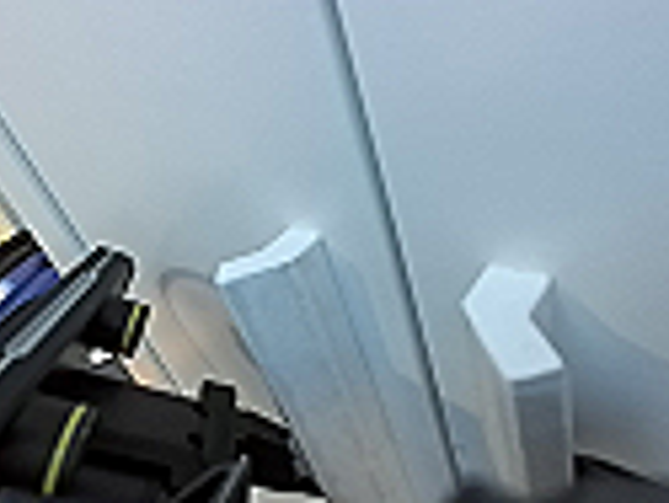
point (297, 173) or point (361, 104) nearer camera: point (361, 104)
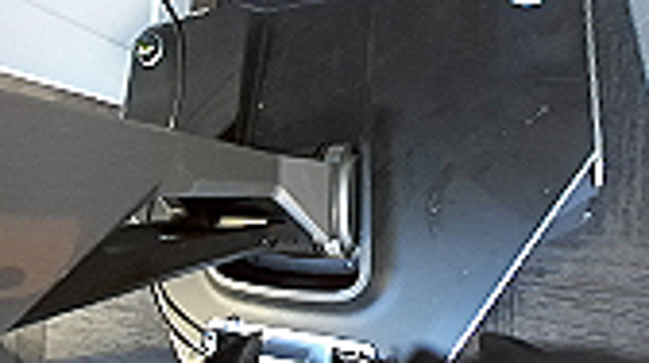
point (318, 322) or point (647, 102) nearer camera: point (318, 322)
